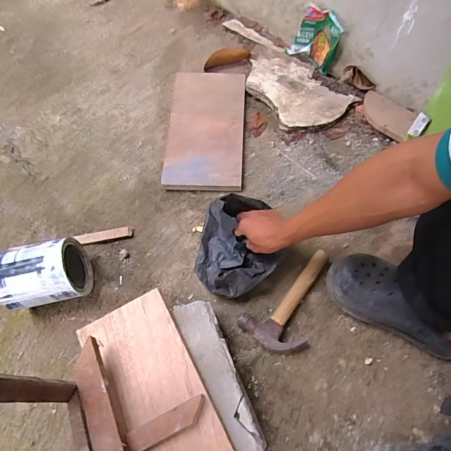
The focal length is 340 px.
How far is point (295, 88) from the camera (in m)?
0.840
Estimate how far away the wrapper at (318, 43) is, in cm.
84.2
